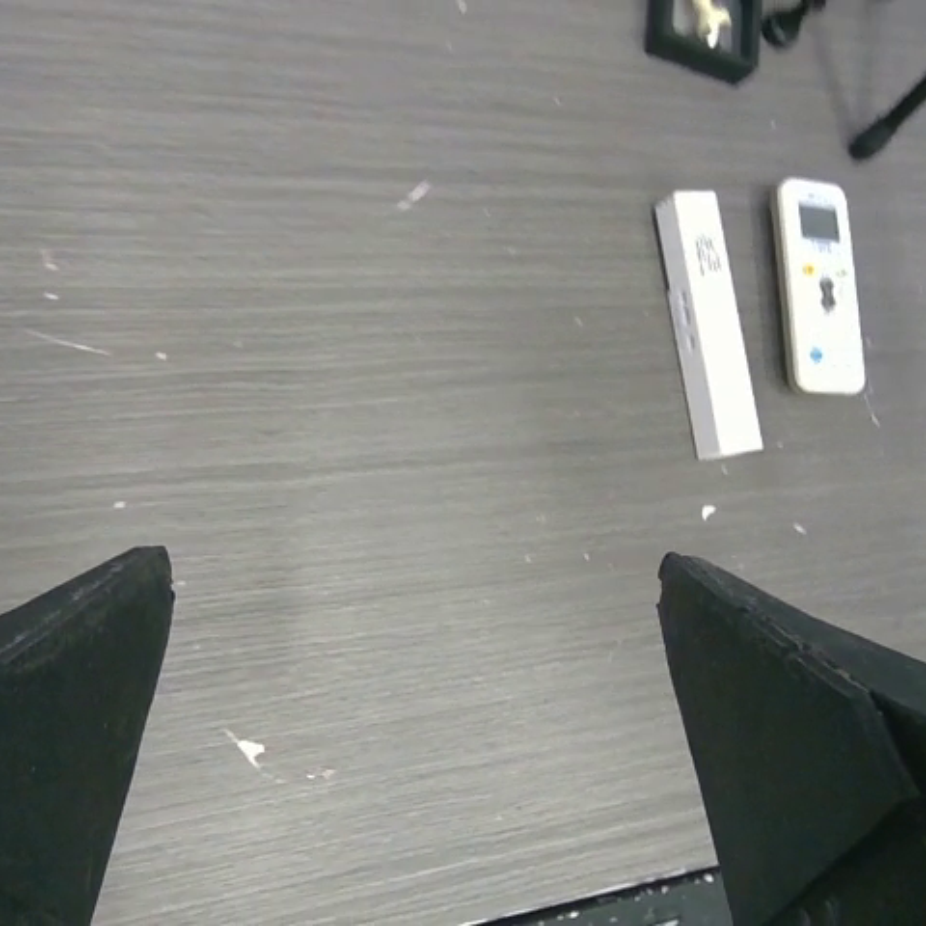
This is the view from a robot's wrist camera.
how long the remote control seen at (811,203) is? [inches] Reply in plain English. The length of the remote control seen at (811,203) is about 5.2 in.
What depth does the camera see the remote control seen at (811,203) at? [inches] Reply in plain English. The remote control seen at (811,203) lies at roughly 19.9 in from the camera.
